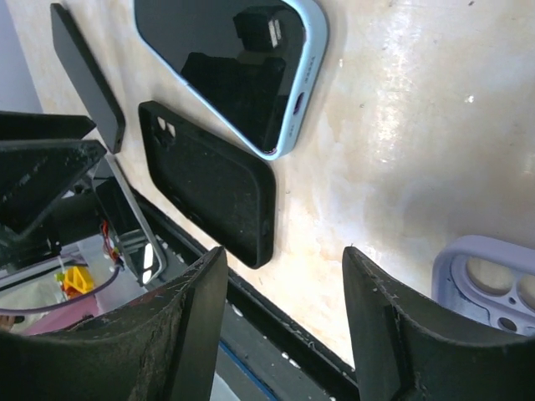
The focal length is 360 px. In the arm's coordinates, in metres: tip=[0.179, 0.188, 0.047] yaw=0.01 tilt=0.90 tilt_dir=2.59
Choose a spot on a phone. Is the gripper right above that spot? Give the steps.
Phone: pixel (239, 48)
Spot straight below the gripper: (344, 223)
Gap right in the picture ≈ -0.055 m
Gap up in the picture ≈ 0.076 m
Picture right, in the arm's axes = (cos(yaw), sin(yaw)) = (cos(0.01), sin(0.01)) = (1.000, 0.010)
Picture up, in the arm's axes = (-sin(yaw), cos(yaw)) = (-0.010, 1.000)
Move = gap right · picture right + gap up · picture up = -0.055 · (1.000, 0.010) + 0.076 · (-0.010, 1.000) = (-0.056, 0.075) m
New position = tip + move = (0.179, 0.188) + (-0.056, 0.075) = (0.123, 0.263) m
Distance to move = √((-0.056)² + 0.075²) = 0.094 m
Lined up (within 0.02 m)? 0.094 ≥ 0.02, so no
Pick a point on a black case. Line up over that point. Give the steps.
Black case: pixel (212, 179)
Spot straight below the gripper: (344, 223)
Gap right in the picture ≈ -0.109 m
Gap up in the picture ≈ -0.008 m, after correcting for the viewing angle (in raw pixels, the point is above the landing spot)
Picture right, in the arm's axes = (cos(yaw), sin(yaw)) = (cos(0.01), sin(0.01)) = (1.000, 0.010)
Picture up, in the arm's axes = (-sin(yaw), cos(yaw)) = (-0.010, 1.000)
Move = gap right · picture right + gap up · picture up = -0.109 · (1.000, 0.010) + (-0.008) · (-0.010, 1.000) = (-0.109, -0.009) m
New position = tip + move = (0.179, 0.188) + (-0.109, -0.009) = (0.070, 0.179) m
Distance to move = √((-0.109)² + (-0.009)²) = 0.109 m
Already lined up (within 0.02 m)? 0.109 ≥ 0.02, so no
